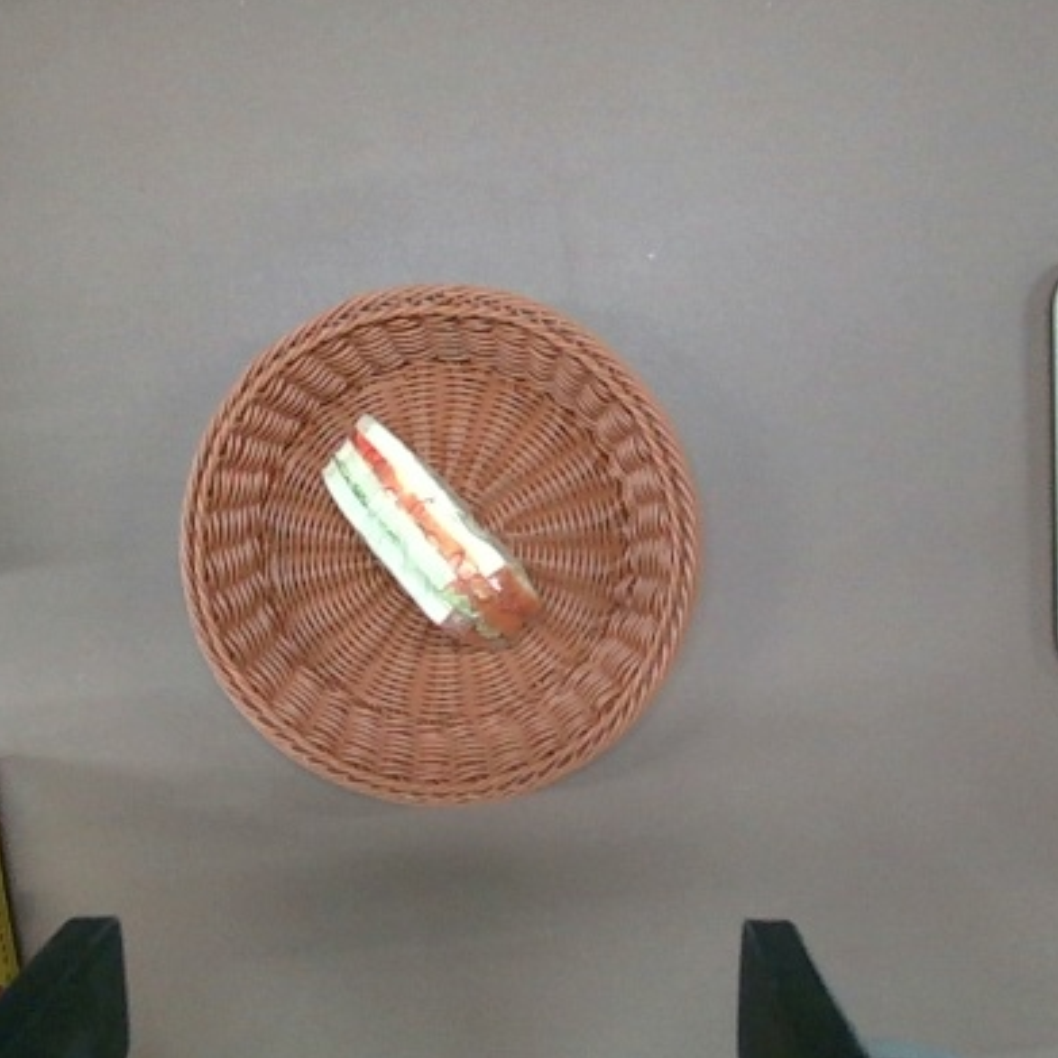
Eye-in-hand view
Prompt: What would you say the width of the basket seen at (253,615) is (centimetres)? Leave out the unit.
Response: 29.1

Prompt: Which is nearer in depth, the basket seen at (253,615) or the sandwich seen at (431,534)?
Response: sandwich

